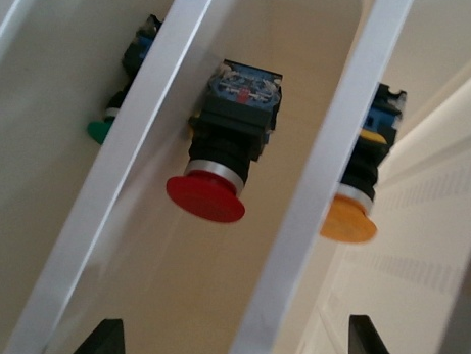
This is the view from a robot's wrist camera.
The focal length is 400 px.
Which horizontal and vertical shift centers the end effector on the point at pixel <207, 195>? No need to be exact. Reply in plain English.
Depth aside, aligning with the point at pixel <207, 195> needs a move of 1 centimetre left and 5 centimetres up.

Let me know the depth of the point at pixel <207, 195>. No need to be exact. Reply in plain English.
Relative to the camera, the point at pixel <207, 195> sits at a depth of 18 centimetres.

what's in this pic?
Three push-button switches with green, red and orange heads sit in pale compartments split by light dividers, with dark gripper tips at the bottom edge.

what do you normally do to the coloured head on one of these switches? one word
Press

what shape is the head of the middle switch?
It's a round, mushroom-like disc.

